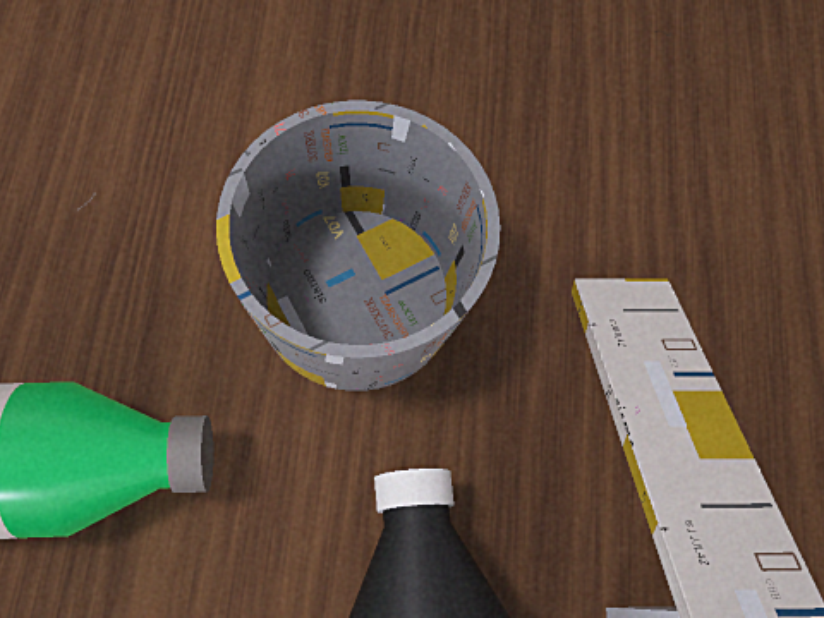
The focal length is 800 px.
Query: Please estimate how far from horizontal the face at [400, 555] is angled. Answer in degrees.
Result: around 38°
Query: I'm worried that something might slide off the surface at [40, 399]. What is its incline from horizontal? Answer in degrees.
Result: around 39°
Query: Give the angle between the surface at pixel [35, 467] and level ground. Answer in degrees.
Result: around 16°
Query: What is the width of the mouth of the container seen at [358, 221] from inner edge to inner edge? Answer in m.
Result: around 0.10 m
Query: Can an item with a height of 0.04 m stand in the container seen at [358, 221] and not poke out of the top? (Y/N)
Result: Y
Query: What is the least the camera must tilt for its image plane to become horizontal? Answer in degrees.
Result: around 20°
